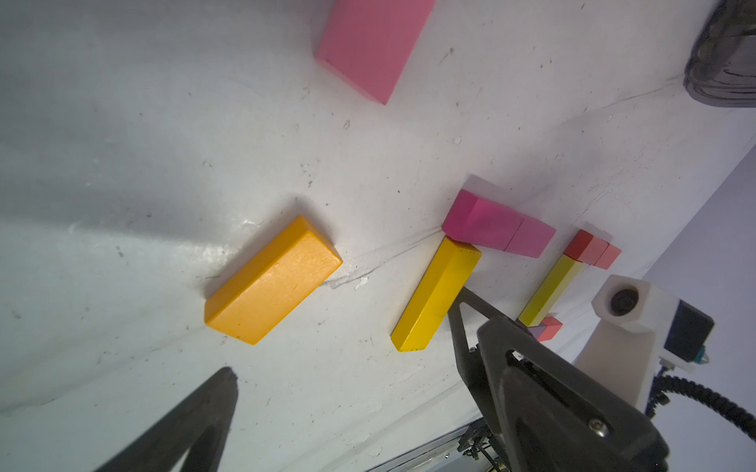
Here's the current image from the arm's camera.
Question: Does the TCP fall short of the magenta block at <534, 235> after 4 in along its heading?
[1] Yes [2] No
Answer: 1

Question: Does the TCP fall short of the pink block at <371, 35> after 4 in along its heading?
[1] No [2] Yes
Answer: 1

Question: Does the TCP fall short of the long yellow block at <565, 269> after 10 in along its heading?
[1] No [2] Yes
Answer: 1

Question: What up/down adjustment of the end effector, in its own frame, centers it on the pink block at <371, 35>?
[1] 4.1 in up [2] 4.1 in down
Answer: 1

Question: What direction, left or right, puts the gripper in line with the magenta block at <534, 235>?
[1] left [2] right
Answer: 2

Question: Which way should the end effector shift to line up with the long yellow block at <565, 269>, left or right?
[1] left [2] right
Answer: 2

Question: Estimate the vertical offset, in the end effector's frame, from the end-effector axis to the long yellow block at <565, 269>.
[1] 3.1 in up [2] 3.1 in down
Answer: 2

